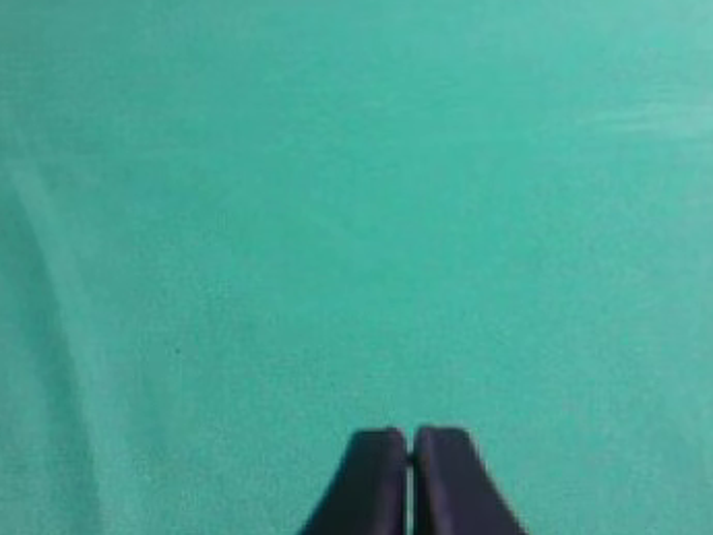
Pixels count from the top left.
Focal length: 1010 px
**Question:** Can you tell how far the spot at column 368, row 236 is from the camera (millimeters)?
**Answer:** 345 millimeters

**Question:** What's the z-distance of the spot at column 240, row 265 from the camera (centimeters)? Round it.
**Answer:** 34 centimeters

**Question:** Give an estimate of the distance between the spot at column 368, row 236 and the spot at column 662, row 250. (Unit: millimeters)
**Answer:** 97 millimeters

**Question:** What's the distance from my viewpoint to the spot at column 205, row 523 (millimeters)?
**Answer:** 273 millimeters

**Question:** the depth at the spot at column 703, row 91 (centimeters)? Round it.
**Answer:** 39 centimeters

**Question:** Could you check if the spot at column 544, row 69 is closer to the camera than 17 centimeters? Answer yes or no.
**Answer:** No

